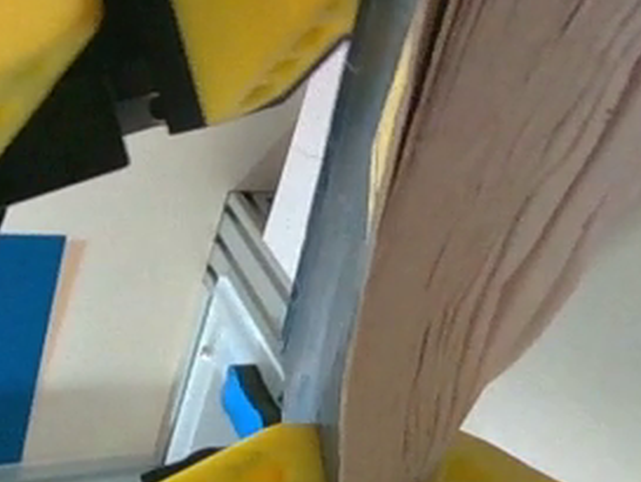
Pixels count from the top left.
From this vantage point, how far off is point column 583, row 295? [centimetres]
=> Roughly 42.4 cm from the viewpoint.
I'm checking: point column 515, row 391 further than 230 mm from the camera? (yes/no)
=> yes
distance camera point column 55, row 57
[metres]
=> 0.130 m from the camera.
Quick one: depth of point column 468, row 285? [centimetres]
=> Approximately 7.8 cm.
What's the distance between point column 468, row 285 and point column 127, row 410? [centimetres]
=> Roughly 81.7 cm.
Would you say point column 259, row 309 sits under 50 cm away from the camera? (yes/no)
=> no
